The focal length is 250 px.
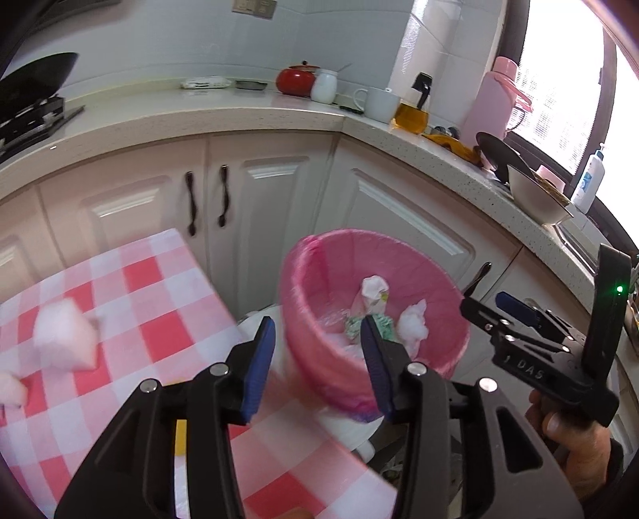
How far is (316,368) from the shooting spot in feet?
0.776

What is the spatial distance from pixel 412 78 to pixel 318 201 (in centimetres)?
54.7

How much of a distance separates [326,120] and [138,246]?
411mm

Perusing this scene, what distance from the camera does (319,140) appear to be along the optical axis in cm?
48.6

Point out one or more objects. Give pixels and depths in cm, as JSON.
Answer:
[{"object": "checkered tablecloth", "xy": [139, 319], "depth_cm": 23.6}]

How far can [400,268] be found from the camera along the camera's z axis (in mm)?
382

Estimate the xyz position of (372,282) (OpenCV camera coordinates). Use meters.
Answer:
(0.087, 0.032, 0.396)

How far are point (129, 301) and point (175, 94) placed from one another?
51.7 centimetres

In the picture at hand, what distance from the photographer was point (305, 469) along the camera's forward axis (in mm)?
171

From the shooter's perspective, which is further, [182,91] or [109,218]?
[182,91]

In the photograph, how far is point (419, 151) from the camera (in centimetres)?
36.5

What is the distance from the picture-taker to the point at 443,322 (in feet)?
1.047

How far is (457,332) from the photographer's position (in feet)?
0.904

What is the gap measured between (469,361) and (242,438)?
1.547 feet

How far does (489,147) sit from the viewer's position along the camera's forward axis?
0.444 metres

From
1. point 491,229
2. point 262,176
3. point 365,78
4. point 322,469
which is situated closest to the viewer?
point 322,469

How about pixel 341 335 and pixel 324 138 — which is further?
pixel 324 138

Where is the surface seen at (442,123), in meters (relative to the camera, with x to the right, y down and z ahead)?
(0.487, -0.547, 0.767)
